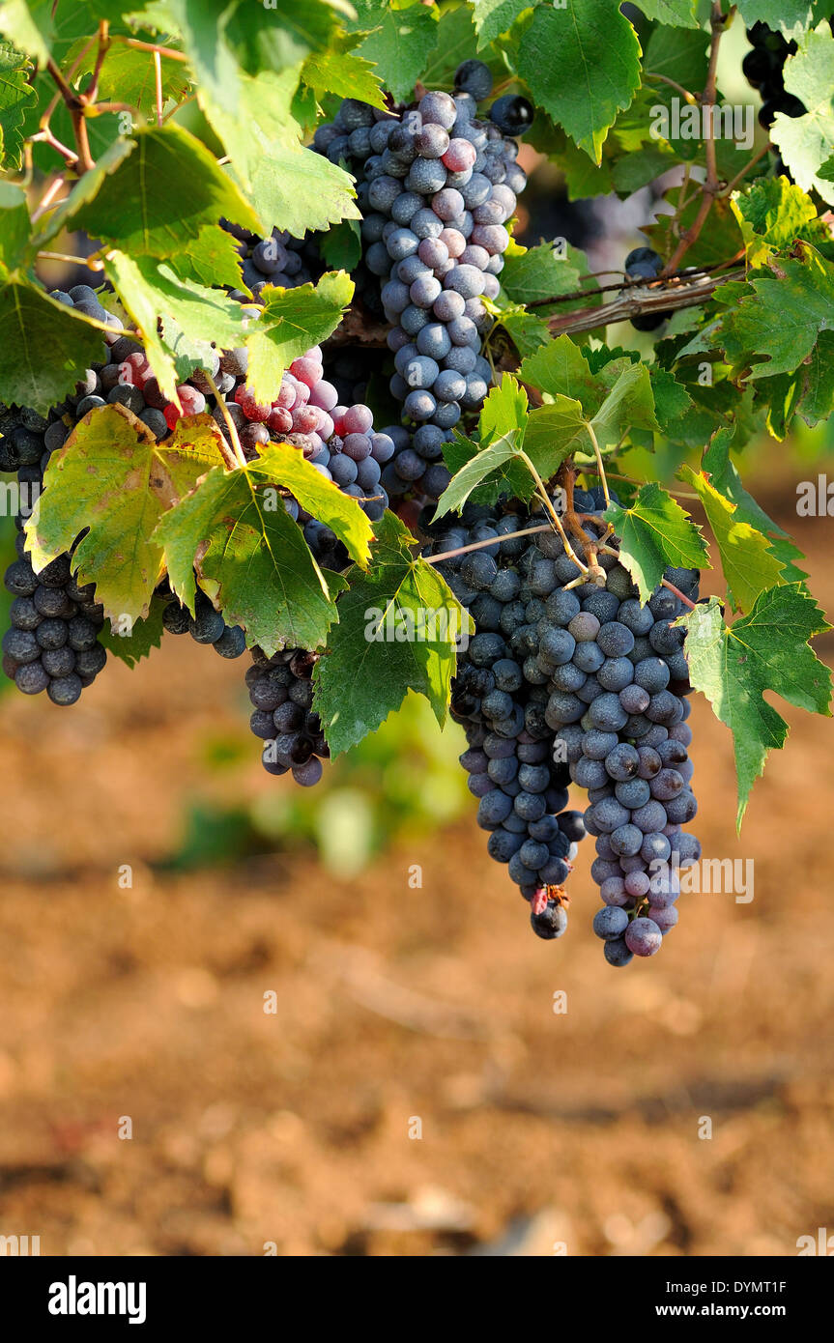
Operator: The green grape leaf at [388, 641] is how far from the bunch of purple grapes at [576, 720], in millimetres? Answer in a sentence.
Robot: The direct distance between the bunch of purple grapes at [576, 720] and the green grape leaf at [388, 641] works out to 89 mm.
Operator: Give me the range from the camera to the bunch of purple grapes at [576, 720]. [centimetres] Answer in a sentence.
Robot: The bunch of purple grapes at [576, 720] has a depth from the camera of 82.9 cm.
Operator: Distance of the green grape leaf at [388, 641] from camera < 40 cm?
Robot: nope
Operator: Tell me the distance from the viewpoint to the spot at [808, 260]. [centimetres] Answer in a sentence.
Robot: The camera sees the spot at [808, 260] at a depth of 82.2 cm.
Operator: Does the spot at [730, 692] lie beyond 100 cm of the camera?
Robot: nope
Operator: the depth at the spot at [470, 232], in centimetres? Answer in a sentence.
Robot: The z-distance from the camera to the spot at [470, 232] is 85.9 cm.
